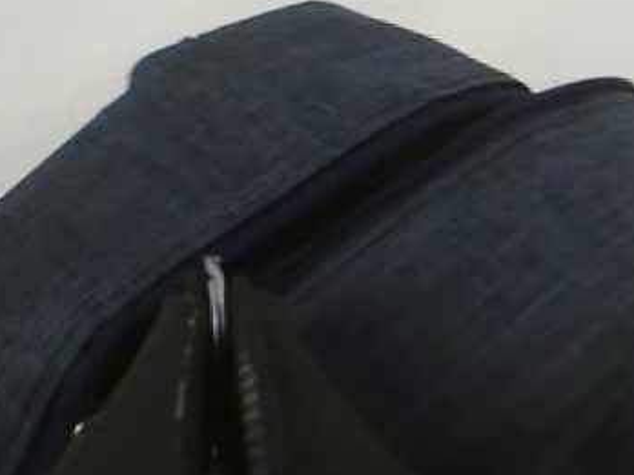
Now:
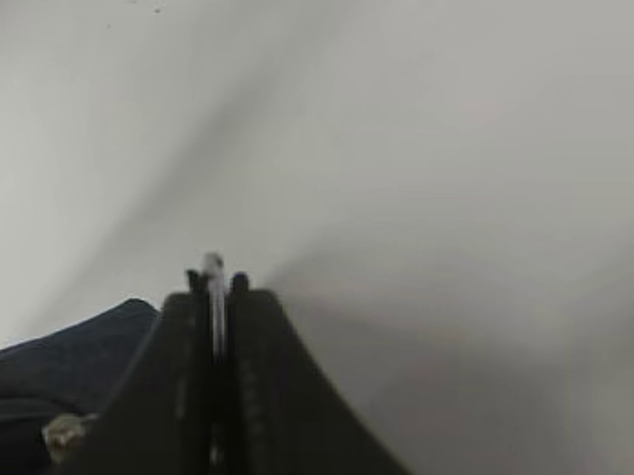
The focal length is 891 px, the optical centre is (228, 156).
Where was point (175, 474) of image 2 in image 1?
on the gripper
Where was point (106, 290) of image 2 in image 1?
hidden
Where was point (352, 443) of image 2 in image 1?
on the gripper
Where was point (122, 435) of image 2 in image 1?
on the gripper
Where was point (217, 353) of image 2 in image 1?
on the gripper
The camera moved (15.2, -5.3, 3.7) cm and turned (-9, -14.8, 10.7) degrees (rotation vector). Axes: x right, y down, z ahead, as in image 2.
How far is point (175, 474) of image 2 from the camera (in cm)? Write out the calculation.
In image 1: it moves with the camera, so can't triangulate
Depth ≈ 7.6 cm
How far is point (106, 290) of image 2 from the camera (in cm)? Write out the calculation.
In image 1: hidden, so can't triangulate
Depth ≈ 31.7 cm
